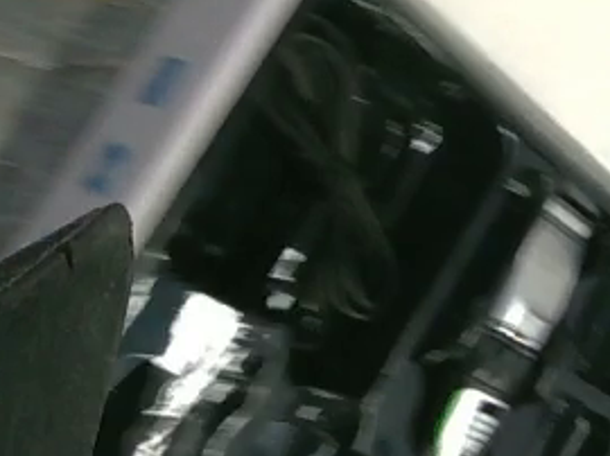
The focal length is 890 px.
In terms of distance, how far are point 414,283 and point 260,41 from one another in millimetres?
113

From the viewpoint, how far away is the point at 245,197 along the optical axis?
0.976 ft

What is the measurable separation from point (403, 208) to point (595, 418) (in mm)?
133

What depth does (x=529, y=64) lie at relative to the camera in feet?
0.897

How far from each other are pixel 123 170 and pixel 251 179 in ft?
0.204

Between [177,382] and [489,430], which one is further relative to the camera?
[489,430]

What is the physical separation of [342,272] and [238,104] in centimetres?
8.4

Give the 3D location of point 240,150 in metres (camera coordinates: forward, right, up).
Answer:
(0.291, -0.021, 0.026)

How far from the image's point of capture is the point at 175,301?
0.825 feet

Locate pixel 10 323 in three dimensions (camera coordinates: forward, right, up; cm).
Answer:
(10.7, -3.3, -1.1)

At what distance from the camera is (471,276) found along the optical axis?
31.2 centimetres

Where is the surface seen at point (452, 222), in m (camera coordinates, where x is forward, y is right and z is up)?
(0.308, 0.052, 0.002)

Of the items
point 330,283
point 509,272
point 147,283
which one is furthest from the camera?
point 509,272

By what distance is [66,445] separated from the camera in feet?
0.414

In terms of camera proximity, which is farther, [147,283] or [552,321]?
[552,321]

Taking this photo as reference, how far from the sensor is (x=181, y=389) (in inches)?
10.31

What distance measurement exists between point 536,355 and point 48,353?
10.20 inches

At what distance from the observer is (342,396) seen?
0.990ft

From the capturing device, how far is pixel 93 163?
0.261 m

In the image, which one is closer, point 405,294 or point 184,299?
point 184,299

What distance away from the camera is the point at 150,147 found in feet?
0.776

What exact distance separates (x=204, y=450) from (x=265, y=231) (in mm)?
69

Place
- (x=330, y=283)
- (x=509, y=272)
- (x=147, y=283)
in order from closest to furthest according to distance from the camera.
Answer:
(x=147, y=283) → (x=330, y=283) → (x=509, y=272)
